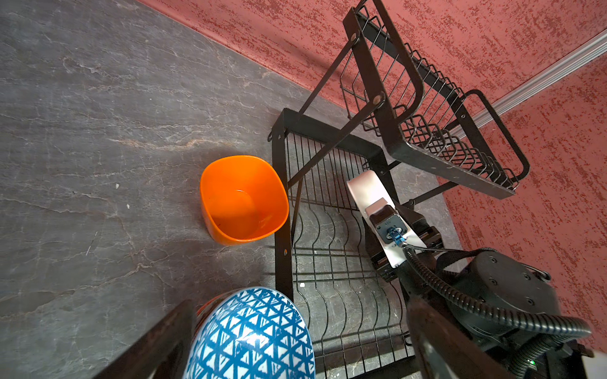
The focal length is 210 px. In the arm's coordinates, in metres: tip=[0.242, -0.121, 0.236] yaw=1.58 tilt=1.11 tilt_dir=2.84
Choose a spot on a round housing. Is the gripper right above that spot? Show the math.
Round housing: pixel (502, 282)
Going straight down, the gripper lands at: (225, 319)
Offset right in the image: about 0.214 m
Offset up in the image: about 0.025 m
Image right, in the arm's axes = (cos(yaw), sin(yaw)) = (cos(1.58), sin(1.58)) = (-0.009, 1.000)
Image up, in the arm's axes = (-sin(yaw), cos(yaw)) = (-1.000, -0.009)
Move = offset right * image right + offset up * image up = 0.214 * (-0.009, 1.000) + 0.025 * (-1.000, -0.009) = (-0.027, 0.214) m
Target = tip + move = (0.242, -0.121) + (-0.027, 0.214) = (0.215, 0.093) m
Length of the move = sqrt((-0.027)^2 + 0.214^2) = 0.216 m
Lined up (within 0.02 m)? 0.216 >= 0.02, so no
